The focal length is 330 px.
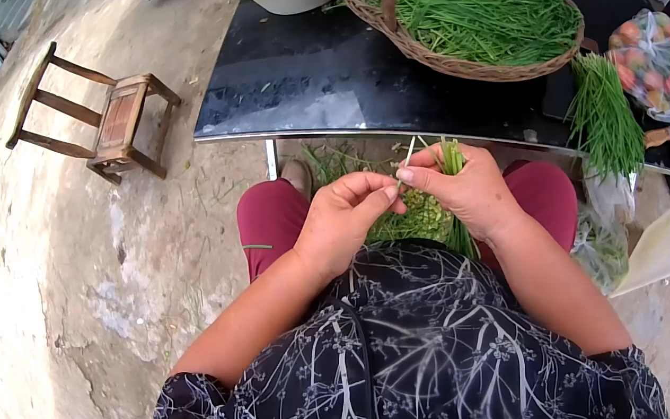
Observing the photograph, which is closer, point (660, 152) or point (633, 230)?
point (660, 152)

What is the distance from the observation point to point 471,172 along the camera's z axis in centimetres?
27.5

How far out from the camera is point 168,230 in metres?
1.208

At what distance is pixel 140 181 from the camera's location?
124.4cm

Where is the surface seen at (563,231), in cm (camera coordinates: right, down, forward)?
(36.3, 2.8, 42.7)

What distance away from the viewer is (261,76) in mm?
649

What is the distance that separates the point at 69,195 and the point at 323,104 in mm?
1578

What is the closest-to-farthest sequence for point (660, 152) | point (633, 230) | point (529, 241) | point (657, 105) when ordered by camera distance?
point (529, 241), point (657, 105), point (660, 152), point (633, 230)

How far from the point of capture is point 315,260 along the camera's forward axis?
0.990ft

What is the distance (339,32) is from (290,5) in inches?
6.01

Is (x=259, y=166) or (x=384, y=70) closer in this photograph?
(x=384, y=70)

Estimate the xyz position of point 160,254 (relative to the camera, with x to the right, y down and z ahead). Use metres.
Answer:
(-0.714, 0.168, 1.186)

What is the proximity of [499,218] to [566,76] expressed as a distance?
49.7 centimetres

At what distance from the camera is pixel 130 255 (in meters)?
1.221

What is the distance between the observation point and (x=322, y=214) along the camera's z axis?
30.5cm

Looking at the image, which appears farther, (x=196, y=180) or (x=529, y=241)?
(x=196, y=180)

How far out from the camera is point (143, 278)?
1.199 metres

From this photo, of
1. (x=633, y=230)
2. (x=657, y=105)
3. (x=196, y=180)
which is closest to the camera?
(x=657, y=105)

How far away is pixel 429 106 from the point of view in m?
0.557

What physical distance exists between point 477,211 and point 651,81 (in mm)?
560

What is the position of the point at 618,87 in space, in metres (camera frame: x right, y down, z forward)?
(0.531, -0.256, 0.417)

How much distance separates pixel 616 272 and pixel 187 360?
107.6 centimetres

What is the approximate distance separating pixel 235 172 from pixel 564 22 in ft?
3.540
